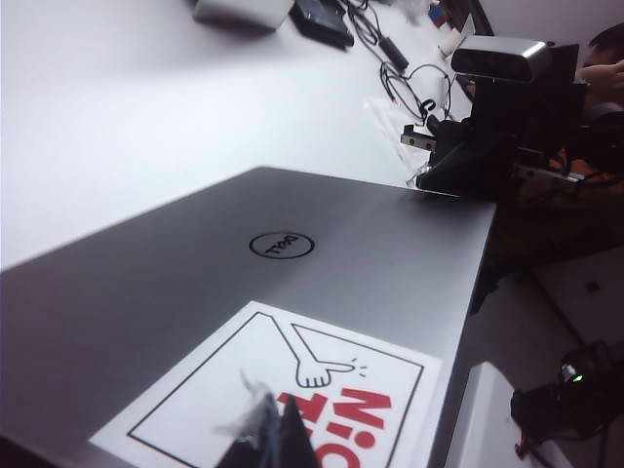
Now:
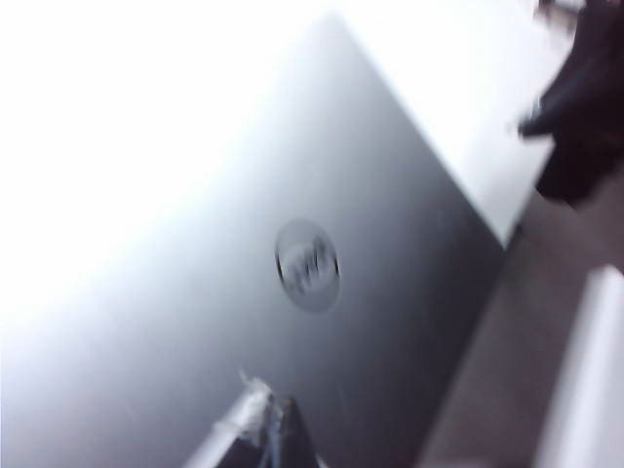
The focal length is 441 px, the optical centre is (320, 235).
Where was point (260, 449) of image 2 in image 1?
on the gripper
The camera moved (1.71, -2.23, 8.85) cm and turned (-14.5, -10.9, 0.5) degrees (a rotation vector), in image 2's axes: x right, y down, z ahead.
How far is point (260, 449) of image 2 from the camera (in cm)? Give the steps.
Same point in image 1: it moves with the camera, so can't triangulate
Estimated depth ≈ 8.0 cm
